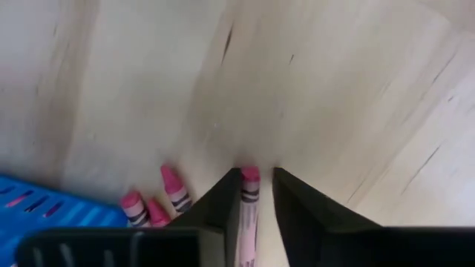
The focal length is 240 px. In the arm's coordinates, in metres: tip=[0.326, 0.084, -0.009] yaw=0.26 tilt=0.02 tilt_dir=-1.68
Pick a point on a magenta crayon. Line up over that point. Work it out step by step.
Magenta crayon: at (249, 194)
Going straight down, the gripper lands at: (259, 175)
Error right in the image ≈ -0.004 m
Error up in the image ≈ -0.008 m
Image right, in the arm's axes = (cos(yaw), sin(yaw)) = (cos(0.26), sin(0.26)) = (0.966, 0.257)
Image up, in the arm's axes = (-sin(yaw), cos(yaw)) = (-0.257, 0.966)
Move = error right · image right + error up · image up = -0.004 · (0.966, 0.257) + (-0.008) · (-0.257, 0.966) = (-0.002, -0.009) m
New position = tip + move = (0.326, 0.084) + (-0.002, -0.009) = (0.324, 0.075) m
Distance to move = √((-0.002)² + (-0.009)²) = 0.009 m
Already lined up (within 0.02 m)? 0.009 < 0.02, so yes
